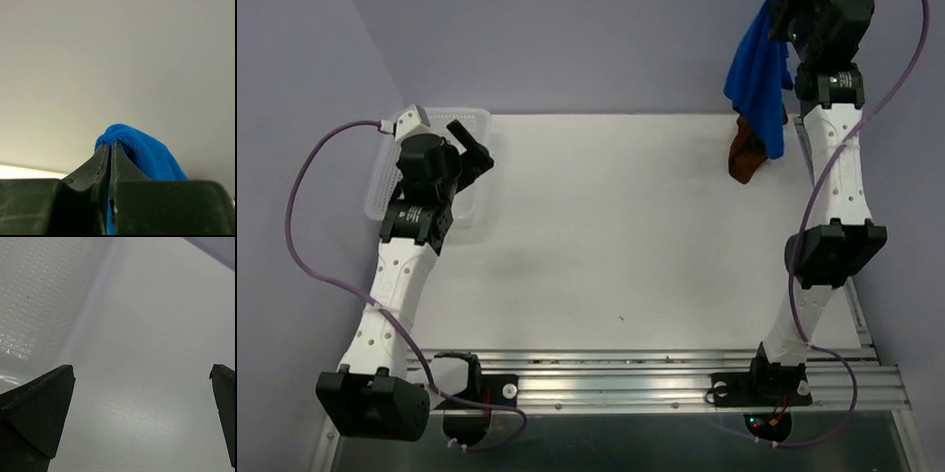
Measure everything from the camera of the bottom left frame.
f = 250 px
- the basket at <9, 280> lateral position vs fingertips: 218 mm left
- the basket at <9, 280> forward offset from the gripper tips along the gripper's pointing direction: 240 mm
